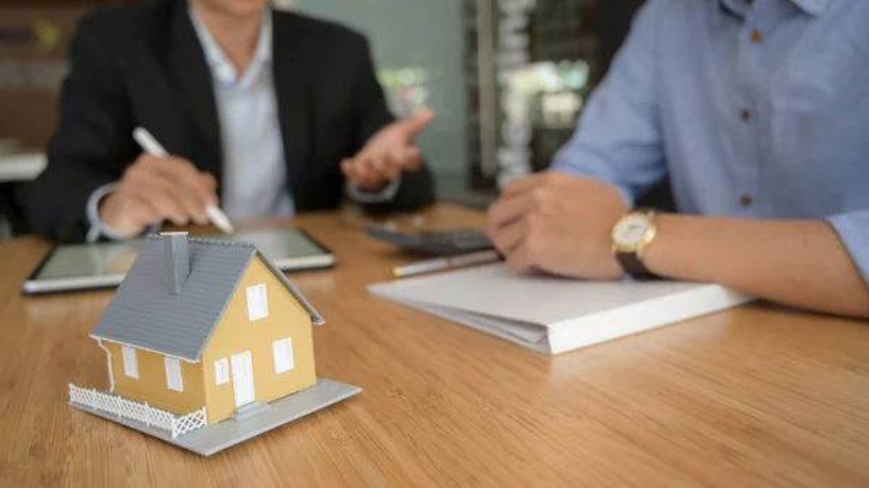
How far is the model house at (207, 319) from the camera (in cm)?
40.1
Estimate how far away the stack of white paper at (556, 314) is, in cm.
59.8
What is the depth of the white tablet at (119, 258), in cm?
86.6
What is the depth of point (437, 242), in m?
0.857
